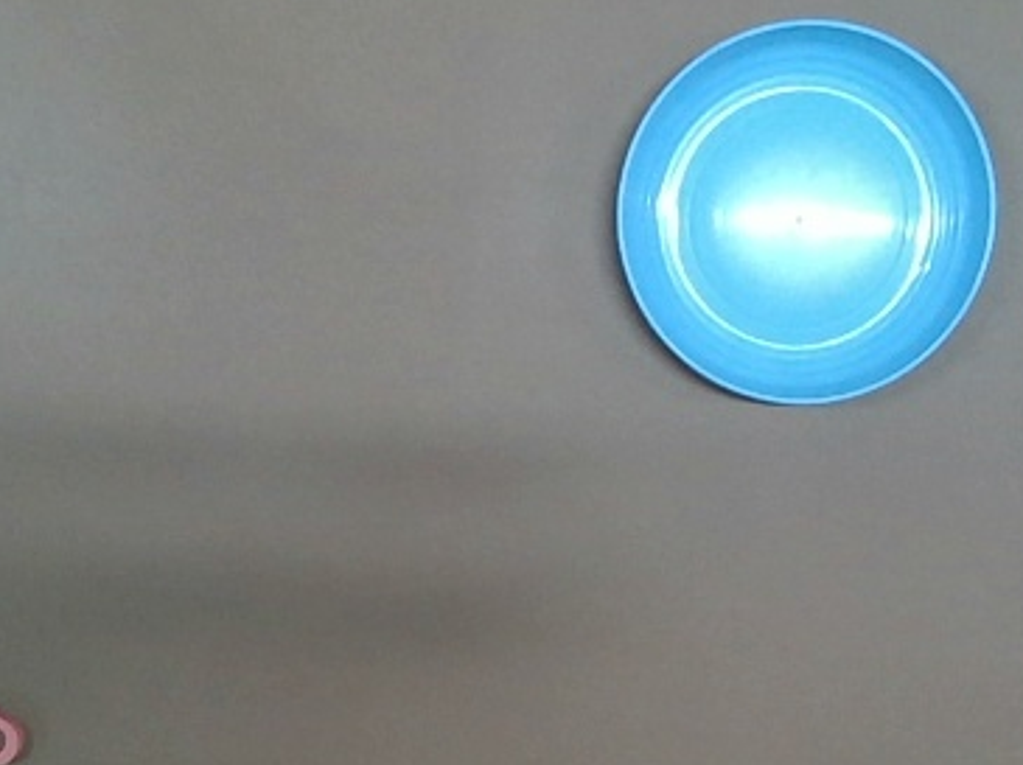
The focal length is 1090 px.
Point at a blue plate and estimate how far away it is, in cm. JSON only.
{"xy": [805, 208], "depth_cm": 57.9}
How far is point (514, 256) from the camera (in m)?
0.595
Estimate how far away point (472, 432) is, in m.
0.609
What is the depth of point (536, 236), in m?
0.593
